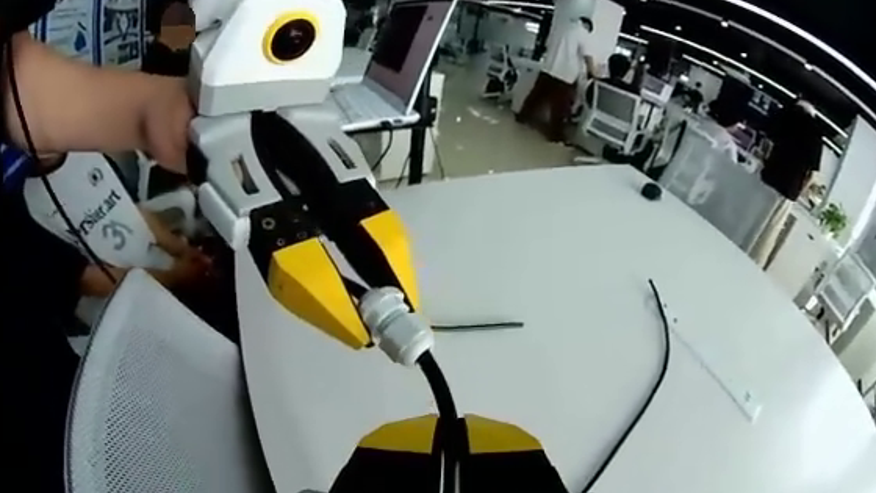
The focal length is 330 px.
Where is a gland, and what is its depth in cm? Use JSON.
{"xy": [396, 324], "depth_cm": 12.3}
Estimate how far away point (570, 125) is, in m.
3.22
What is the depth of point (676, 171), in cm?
92.8
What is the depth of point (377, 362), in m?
0.35
